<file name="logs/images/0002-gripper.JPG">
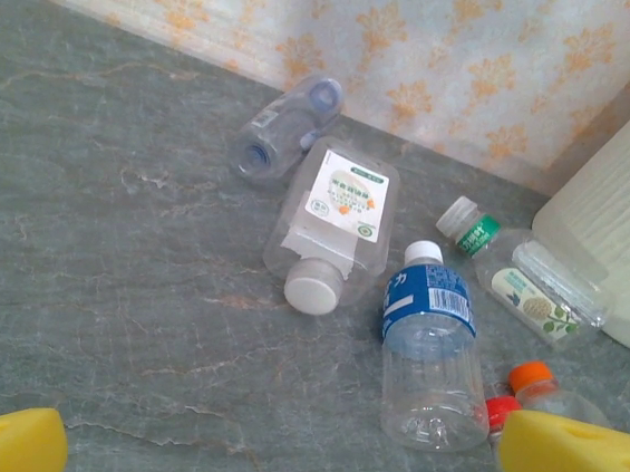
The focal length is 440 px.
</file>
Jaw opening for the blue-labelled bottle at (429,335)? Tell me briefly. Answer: That'd be about 0.062 meters.
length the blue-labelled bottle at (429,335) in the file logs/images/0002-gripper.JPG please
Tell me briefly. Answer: I'd guess 0.159 meters.
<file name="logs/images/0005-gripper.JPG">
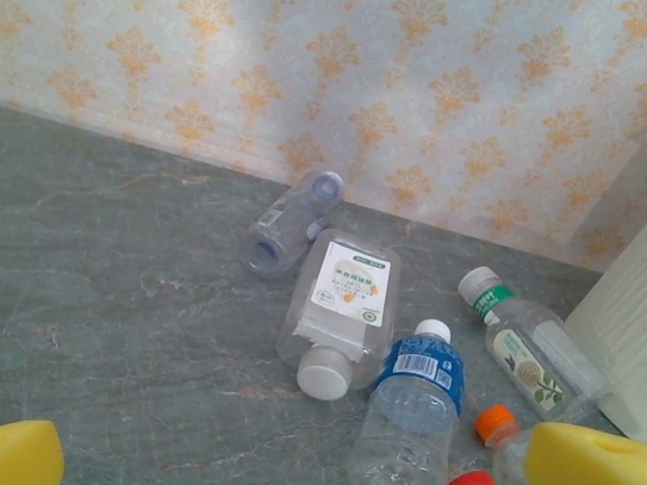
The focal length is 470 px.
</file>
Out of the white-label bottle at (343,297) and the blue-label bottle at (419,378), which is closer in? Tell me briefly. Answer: The blue-label bottle, I think.
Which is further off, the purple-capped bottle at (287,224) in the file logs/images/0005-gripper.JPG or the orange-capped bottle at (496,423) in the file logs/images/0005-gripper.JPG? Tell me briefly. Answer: It's the purple-capped bottle.
